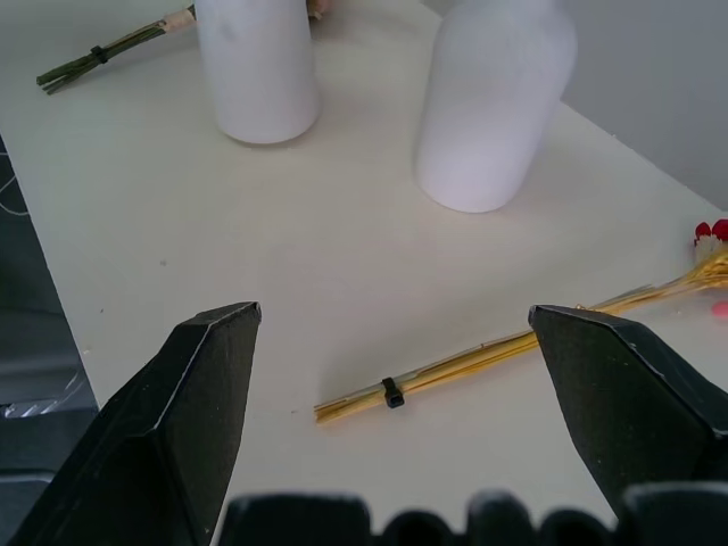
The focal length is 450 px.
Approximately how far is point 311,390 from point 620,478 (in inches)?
6.67

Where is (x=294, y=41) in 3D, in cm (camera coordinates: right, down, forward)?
(-4.0, -14.4, 28.1)

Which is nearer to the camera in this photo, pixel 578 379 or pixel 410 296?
pixel 578 379

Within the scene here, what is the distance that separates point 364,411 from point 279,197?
0.503 feet

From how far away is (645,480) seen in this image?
0.067 metres

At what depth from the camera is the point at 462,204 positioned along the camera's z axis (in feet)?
0.972

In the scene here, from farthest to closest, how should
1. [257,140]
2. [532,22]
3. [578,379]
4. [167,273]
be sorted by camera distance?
1. [257,140]
2. [167,273]
3. [532,22]
4. [578,379]

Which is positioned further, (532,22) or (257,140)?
(257,140)

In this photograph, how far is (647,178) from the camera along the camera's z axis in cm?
33.8

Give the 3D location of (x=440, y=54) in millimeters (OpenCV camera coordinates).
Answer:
(45, -118, 243)

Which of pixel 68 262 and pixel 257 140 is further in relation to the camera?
pixel 257 140

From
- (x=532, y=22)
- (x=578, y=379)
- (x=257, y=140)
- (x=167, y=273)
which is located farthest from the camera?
(x=257, y=140)

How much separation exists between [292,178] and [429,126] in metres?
0.099

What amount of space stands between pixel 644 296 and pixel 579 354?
216 mm

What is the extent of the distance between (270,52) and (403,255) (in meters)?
0.148

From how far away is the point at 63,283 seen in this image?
0.831ft

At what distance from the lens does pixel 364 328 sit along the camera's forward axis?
24.8 cm

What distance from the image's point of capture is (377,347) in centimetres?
24.2

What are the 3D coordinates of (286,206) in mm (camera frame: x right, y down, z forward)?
(-47, -43, 297)

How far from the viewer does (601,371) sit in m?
0.077

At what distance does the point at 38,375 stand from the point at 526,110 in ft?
1.635

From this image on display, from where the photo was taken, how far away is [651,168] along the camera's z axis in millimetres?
345

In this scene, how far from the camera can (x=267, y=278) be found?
26.3 cm
